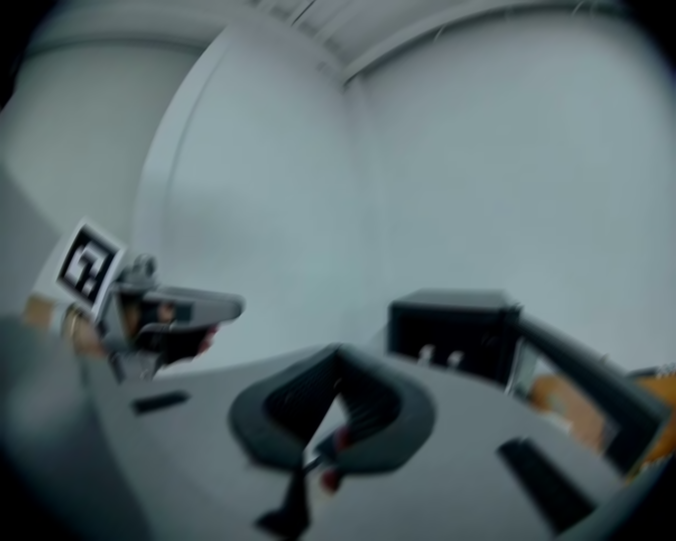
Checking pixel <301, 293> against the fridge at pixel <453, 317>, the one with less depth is the fridge at pixel <453, 317>.
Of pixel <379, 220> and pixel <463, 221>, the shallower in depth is pixel <463, 221>.
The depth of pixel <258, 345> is 22.3 inches.
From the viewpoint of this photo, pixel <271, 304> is 24.3 inches away.
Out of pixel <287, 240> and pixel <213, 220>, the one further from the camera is pixel <287, 240>.
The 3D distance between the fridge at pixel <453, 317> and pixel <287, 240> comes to 25.3 inches.
